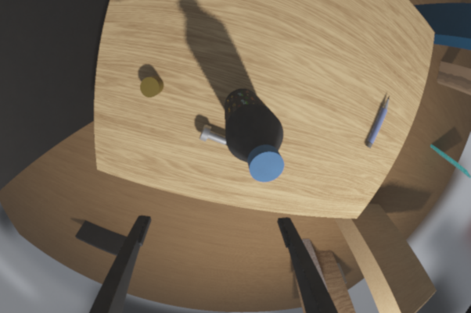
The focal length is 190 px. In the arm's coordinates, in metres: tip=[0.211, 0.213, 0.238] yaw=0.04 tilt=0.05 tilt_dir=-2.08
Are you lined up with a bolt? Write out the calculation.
Bolt: pixel (211, 135)
Spot straight below the gripper: (219, 114)
Gap right in the picture ≈ -0.013 m
Gap up in the picture ≈ -0.033 m
Picture right, in the arm's axes = (cos(yaw), sin(yaw)) = (cos(0.04), sin(0.04)) = (0.999, 0.040)
Picture up, in the arm's axes = (-sin(yaw), cos(yaw)) = (-0.040, 0.999)
Move = gap right × picture right + gap up × picture up = -0.013 × (0.999, 0.040) + (-0.033) × (-0.040, 0.999) = (-0.012, -0.033) m
New position = tip + move = (0.211, 0.213) + (-0.012, -0.033) = (0.199, 0.180) m
Distance to move = √((-0.012)² + (-0.033)²) = 0.035 m
Lined up (within 0.02 m)? 0.035 ≥ 0.02, so no
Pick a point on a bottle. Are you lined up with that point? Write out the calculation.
Bottle: pixel (254, 134)
Spot straight below the gripper: (219, 114)
Gap right in the picture ≈ 0.035 m
Gap up in the picture ≈ 0.034 m, after correcting for the viewing angle (in raw pixels, the point is below the landing spot)
Picture right, in the arm's axes = (cos(yaw), sin(yaw)) = (cos(0.04), sin(0.04)) = (0.999, 0.040)
Picture up, in the arm's axes = (-sin(yaw), cos(yaw)) = (-0.040, 0.999)
Move = gap right × picture right + gap up × picture up = 0.035 × (0.999, 0.040) + 0.034 × (-0.040, 0.999) = (0.034, 0.035) m
New position = tip + move = (0.211, 0.213) + (0.034, 0.035) = (0.245, 0.248) m
Distance to move = √(0.034² + 0.035²) = 0.049 m
Lined up (within 0.02 m)? 0.049 ≥ 0.02, so no
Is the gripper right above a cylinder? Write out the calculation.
Cylinder: pixel (151, 86)
Spot straight below the gripper: (219, 114)
Gap right in the picture ≈ -0.118 m
Gap up in the picture ≈ 0.059 m
Picture right, in the arm's axes = (cos(yaw), sin(yaw)) = (cos(0.04), sin(0.04)) = (0.999, 0.040)
Picture up, in the arm's axes = (-sin(yaw), cos(yaw)) = (-0.040, 0.999)
Move = gap right × picture right + gap up × picture up = -0.118 × (0.999, 0.040) + 0.059 × (-0.040, 0.999) = (-0.120, 0.054) m
New position = tip + move = (0.211, 0.213) + (-0.120, 0.054) = (0.091, 0.267) m
Distance to move = √((-0.120)² + 0.054²) = 0.132 m
Lined up (within 0.02 m)? 0.132 ≥ 0.02, so no
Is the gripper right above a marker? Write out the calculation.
Marker: pixel (377, 124)
Spot straight below the gripper: (219, 114)
Gap right in the picture ≈ 0.377 m
Gap up in the picture ≈ 0.006 m, after correcting for the viewing angle (in raw pixels, the point is below the landing spot)
Picture right, in the arm's axes = (cos(yaw), sin(yaw)) = (cos(0.04), sin(0.04)) = (0.999, 0.040)
Picture up, in the arm's axes = (-sin(yaw), cos(yaw)) = (-0.040, 0.999)
Move = gap right × picture right + gap up × picture up = 0.377 × (0.999, 0.040) + 0.006 × (-0.040, 0.999) = (0.376, 0.021) m
New position = tip + move = (0.211, 0.213) + (0.376, 0.021) = (0.587, 0.234) m
Distance to move = √(0.376² + 0.021²) = 0.377 m
Lined up (within 0.02 m)? 0.377 ≥ 0.02, so no
